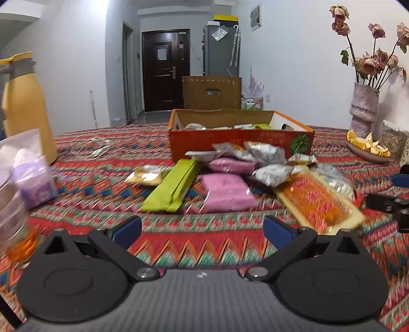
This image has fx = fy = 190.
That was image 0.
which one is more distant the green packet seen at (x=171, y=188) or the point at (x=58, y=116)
the point at (x=58, y=116)
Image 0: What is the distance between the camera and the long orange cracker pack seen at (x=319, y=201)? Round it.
9 in
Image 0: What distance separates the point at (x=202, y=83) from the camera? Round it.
46 in
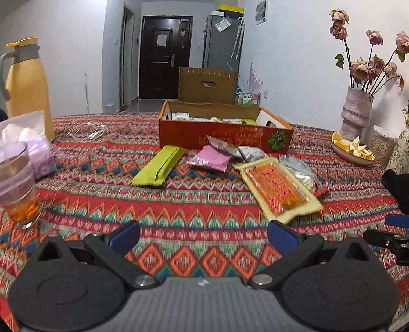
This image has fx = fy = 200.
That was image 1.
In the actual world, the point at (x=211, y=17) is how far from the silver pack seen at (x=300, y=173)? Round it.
122 in
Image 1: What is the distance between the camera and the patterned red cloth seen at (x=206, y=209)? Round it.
11 in
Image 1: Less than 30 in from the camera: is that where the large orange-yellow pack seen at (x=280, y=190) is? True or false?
true
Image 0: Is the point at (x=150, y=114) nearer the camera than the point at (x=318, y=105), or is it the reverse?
the point at (x=318, y=105)
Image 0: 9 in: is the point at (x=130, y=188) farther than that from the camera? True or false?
true
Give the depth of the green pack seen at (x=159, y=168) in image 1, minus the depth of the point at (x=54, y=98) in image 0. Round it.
-72 in
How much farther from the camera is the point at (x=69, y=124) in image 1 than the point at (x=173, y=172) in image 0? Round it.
10 in
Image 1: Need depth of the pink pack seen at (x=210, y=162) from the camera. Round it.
15 in
